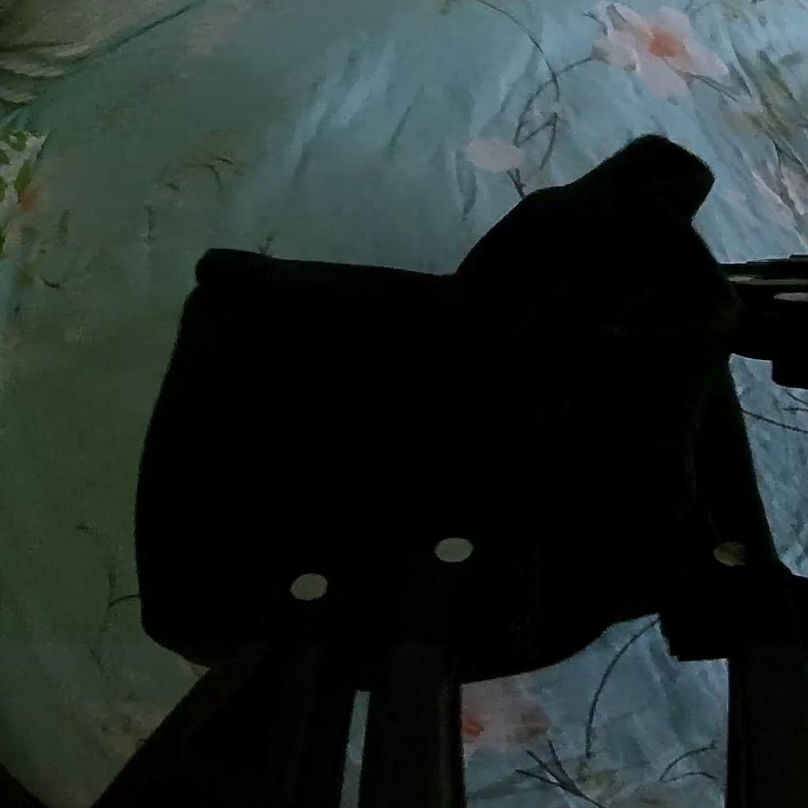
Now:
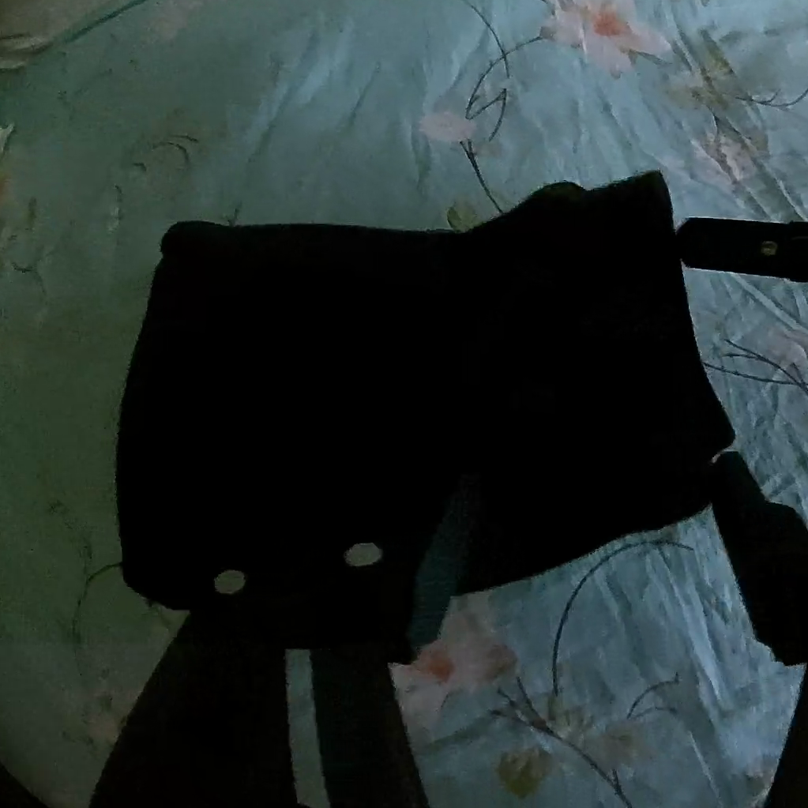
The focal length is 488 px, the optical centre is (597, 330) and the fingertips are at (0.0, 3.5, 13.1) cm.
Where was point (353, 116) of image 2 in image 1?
[394, 141]
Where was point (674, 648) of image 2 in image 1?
[713, 715]
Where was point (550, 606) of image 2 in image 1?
[588, 672]
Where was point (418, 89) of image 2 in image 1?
[463, 113]
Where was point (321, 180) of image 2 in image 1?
[361, 207]
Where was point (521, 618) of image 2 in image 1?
[558, 682]
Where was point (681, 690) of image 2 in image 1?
[716, 755]
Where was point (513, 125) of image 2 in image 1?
[564, 153]
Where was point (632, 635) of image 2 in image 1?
[672, 702]
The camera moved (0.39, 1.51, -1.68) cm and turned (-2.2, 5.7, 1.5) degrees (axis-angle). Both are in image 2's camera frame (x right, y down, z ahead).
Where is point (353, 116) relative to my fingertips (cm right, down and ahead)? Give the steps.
Same point in image 1: (394, 141)
Lens distortion: too large to triangulate
Depth ≈ 26.2 cm
Right of the camera ≈ -15.6 cm
Down from the camera ≈ -13.7 cm
From the fingertips = (right, down, depth) - fingertips = (-15.6, -13.7, 26.2) - (0.0, 3.5, 13.1) = (-15.6, -17.2, 13.1) cm
If I closed now, would that point be between the fingertips? no
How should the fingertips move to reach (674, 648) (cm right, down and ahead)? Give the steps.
Same point in image 1: (713, 715)
Lens distortion: too large to triangulate
Depth ≈ 18.7 cm
Right of the camera ≈ 3.5 cm
Down from the camera ≈ 14.6 cm
From the fingertips = (right, down, depth) - fingertips = (3.5, 14.6, 18.7) - (0.0, 3.5, 13.1) = (3.5, 11.1, 5.6) cm
If I closed now, would that point be between the fingertips? no
